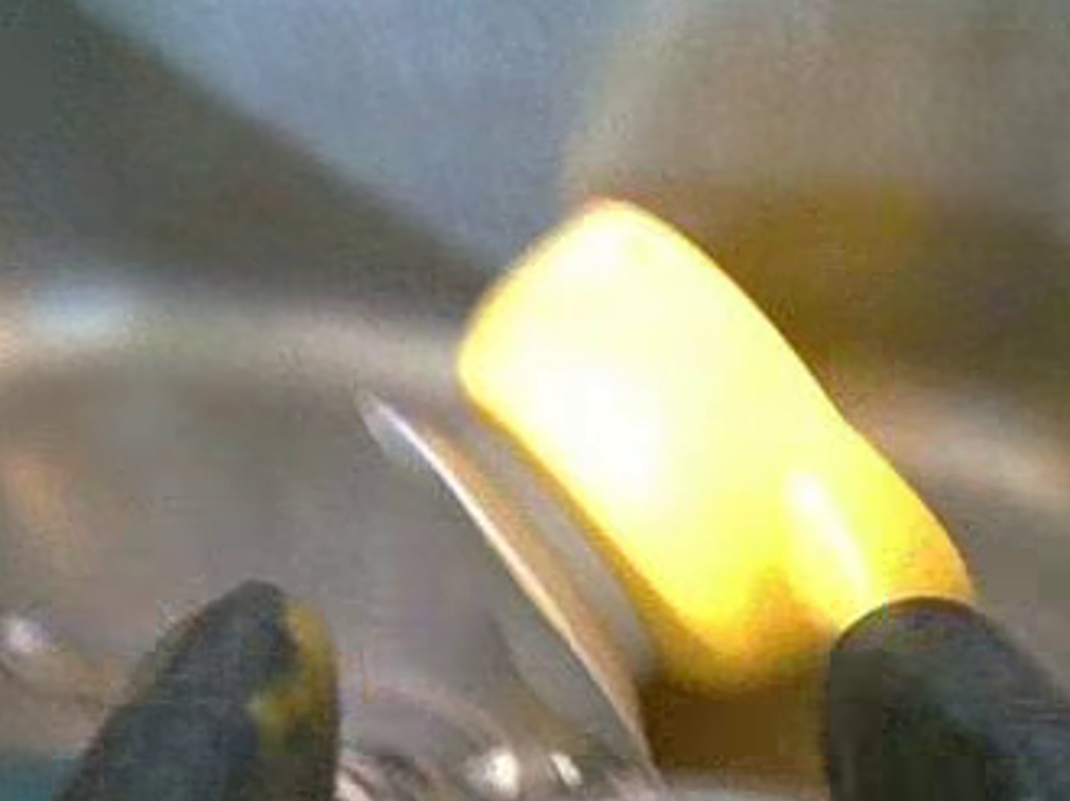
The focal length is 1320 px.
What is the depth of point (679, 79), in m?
0.27
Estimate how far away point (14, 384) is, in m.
0.37
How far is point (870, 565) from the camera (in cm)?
22.8
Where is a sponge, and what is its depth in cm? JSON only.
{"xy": [744, 510], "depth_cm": 23.0}
